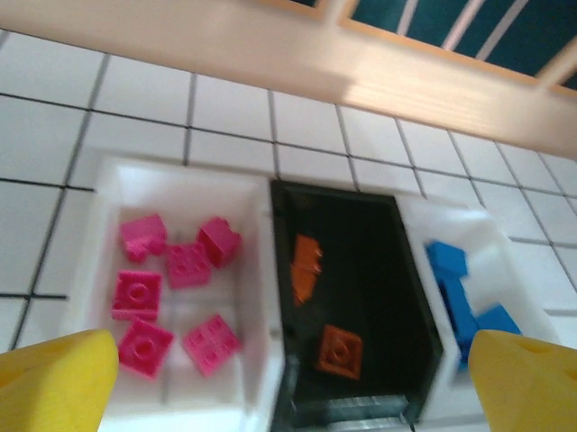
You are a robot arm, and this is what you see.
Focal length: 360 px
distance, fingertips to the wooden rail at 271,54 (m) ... 0.426
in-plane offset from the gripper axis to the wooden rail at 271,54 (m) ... 0.023 to the left, 0.058 up
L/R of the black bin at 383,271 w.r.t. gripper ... right
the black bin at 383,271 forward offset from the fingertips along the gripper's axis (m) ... 0.192
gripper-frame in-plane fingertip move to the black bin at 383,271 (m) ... 0.083 to the right, 0.109 down
